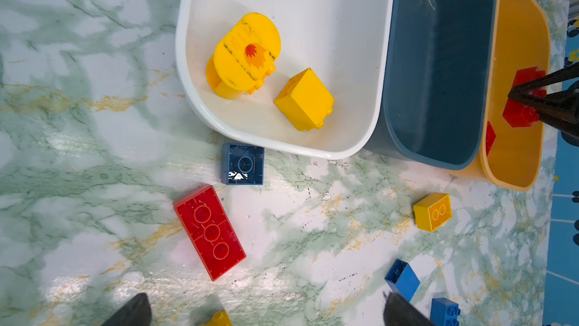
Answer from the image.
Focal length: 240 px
Question: If the small blue lego at (402, 280) is tapped gently on its left side as the camera sees it, so it shifts a bit, are the red lego at (199, 210) and the small blue lego at (402, 280) closer together or further apart afterwards?
Answer: Further apart.

Question: Shifting the gripper to the camera's left: is that moving closer to the red lego at (199, 210)?
Answer: Yes.

